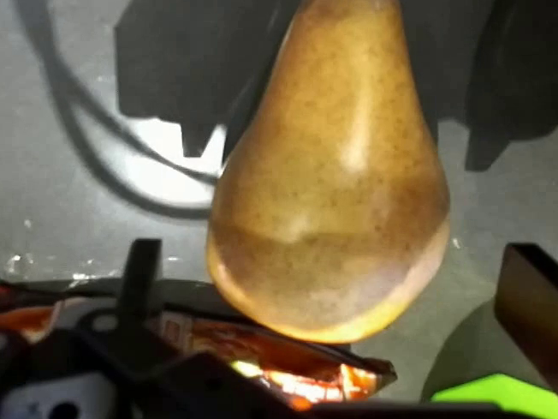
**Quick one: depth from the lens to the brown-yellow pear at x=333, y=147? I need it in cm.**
15.8

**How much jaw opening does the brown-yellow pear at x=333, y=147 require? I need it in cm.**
5.9

